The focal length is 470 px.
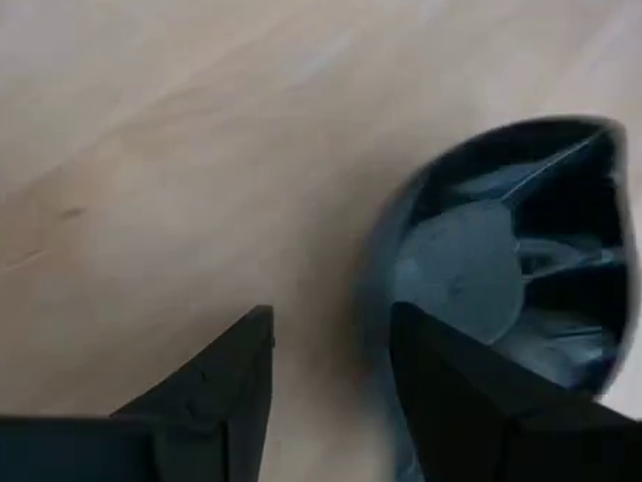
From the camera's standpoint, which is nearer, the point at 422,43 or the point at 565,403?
the point at 565,403

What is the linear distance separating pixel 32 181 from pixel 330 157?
0.073 meters

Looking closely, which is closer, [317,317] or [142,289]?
[142,289]

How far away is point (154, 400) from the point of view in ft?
0.198

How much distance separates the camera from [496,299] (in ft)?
0.379

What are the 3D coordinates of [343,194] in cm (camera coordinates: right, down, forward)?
(0.6, -1.3, 13.0)

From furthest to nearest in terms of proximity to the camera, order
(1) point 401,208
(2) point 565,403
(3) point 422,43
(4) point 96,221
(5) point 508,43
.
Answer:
(5) point 508,43 > (3) point 422,43 > (1) point 401,208 > (4) point 96,221 > (2) point 565,403

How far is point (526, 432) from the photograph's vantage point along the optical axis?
5.8 cm

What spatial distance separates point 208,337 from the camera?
0.106 m

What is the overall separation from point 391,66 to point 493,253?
64 millimetres

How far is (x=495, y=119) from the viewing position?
0.170m

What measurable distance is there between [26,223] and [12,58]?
31mm

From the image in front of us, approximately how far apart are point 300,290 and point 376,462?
58 mm

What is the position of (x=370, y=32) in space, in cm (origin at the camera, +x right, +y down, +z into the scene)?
(1.4, -6.0, 13.6)

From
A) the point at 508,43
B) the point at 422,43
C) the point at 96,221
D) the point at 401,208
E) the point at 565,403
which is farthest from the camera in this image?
the point at 508,43

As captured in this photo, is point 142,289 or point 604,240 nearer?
point 142,289

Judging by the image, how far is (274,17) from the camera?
0.117m

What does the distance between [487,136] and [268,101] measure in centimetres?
5.5

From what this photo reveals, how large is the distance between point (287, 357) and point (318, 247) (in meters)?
0.030

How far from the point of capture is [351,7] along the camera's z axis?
0.433ft

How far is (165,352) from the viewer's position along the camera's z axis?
100mm

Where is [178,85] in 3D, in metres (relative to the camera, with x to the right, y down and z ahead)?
(-0.032, -0.035, 0.102)

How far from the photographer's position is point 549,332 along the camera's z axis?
4.68 inches
